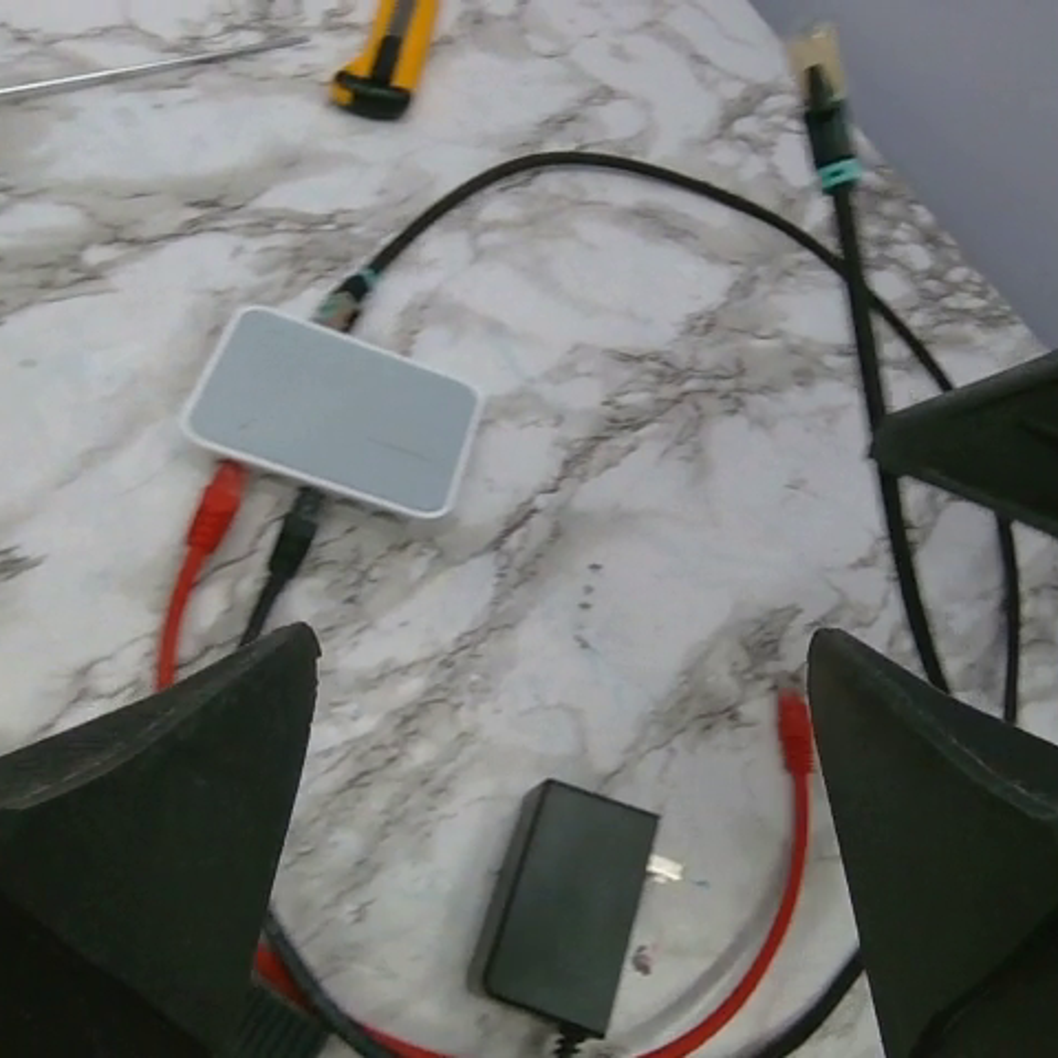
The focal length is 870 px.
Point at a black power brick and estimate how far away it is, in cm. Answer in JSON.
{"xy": [560, 915], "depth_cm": 28.0}
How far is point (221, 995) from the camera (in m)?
0.111
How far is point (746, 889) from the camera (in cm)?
33.8
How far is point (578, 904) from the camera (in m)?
0.283
